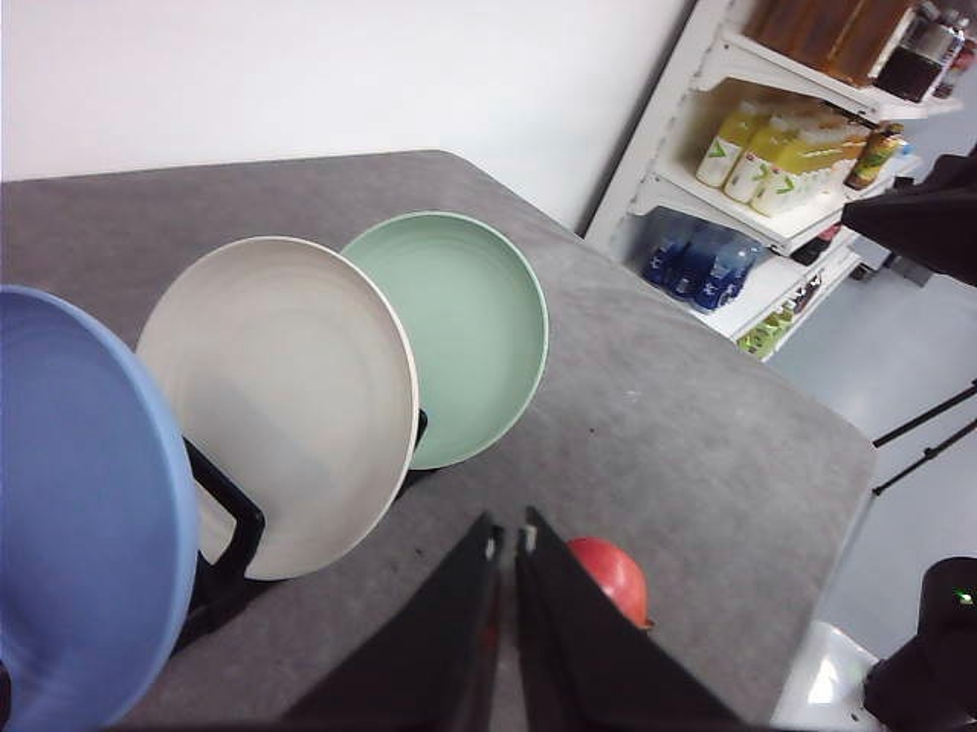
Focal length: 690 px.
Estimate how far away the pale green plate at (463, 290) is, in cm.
56.6
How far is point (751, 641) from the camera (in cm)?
55.4
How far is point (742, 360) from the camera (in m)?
0.949
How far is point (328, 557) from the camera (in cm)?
39.6
